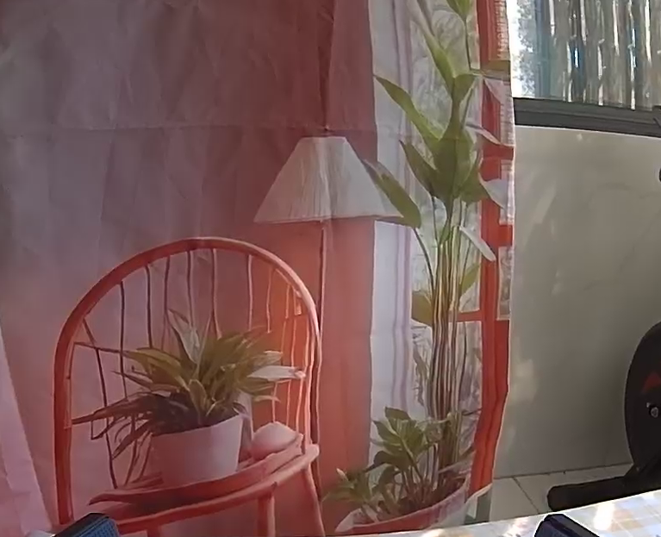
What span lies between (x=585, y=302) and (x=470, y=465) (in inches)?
26.25

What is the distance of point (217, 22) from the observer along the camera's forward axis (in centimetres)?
77.7

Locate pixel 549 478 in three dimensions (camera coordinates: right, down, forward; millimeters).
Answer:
(628, 582, 1691)

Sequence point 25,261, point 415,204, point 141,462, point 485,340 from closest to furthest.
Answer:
point 25,261 → point 141,462 → point 415,204 → point 485,340

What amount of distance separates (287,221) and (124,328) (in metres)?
0.269

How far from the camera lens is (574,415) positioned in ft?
5.576

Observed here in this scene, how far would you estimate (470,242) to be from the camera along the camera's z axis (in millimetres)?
1162

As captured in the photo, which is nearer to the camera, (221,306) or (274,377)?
(221,306)

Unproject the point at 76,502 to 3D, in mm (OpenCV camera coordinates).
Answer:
(-325, 288, 733)

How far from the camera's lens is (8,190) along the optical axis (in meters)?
0.641

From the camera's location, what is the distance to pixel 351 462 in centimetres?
104.7

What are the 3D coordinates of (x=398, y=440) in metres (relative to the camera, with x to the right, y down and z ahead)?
(0.121, 0.301, 1.104)

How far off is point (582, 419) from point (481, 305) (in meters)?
0.748

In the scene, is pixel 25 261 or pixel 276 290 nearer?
pixel 25 261

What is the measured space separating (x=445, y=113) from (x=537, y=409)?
0.971 metres

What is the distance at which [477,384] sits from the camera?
3.989ft

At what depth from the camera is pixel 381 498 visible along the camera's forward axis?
1.098m

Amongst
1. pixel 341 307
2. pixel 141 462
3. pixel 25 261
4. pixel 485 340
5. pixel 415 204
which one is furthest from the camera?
pixel 485 340

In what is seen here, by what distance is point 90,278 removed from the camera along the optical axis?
2.342 feet

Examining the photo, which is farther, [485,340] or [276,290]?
[485,340]

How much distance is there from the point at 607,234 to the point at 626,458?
2.184ft

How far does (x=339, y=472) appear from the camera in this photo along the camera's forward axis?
1.034 meters

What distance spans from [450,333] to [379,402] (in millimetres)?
191
